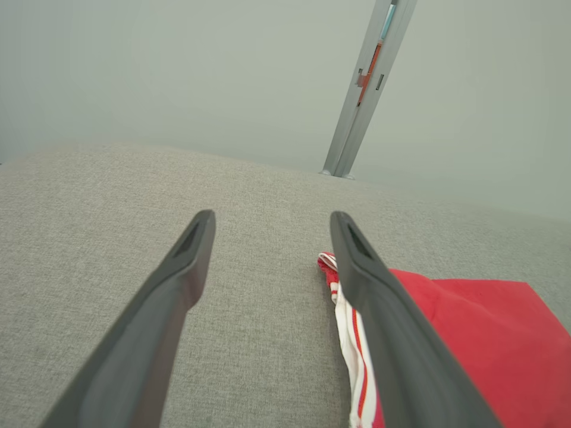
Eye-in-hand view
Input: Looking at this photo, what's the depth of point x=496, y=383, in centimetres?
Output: About 19.8cm
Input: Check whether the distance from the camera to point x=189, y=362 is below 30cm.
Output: Yes
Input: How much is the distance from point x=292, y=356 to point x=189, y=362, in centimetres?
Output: About 7.3cm
